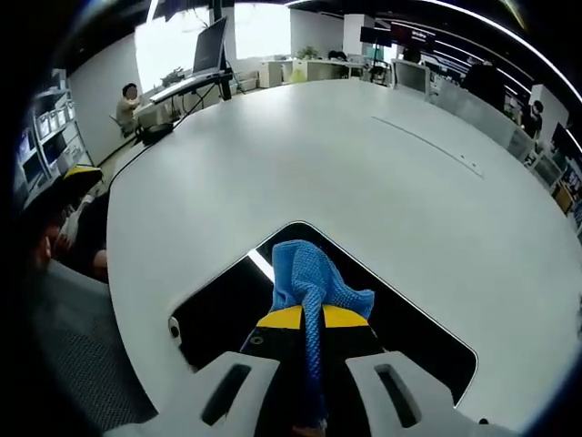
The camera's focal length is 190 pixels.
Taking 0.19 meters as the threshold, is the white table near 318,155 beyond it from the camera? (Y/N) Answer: Y
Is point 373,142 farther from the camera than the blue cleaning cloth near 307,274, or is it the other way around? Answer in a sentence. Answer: Point 373,142 lies farther out.
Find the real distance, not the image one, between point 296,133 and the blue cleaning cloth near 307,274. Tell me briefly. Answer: Straight line: 0.273 meters.
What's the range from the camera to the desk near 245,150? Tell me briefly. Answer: Depth: 0.281 meters.
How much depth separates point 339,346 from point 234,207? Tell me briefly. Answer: Estimated 0.135 meters.
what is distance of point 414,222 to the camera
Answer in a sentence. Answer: I'd say 0.183 meters.
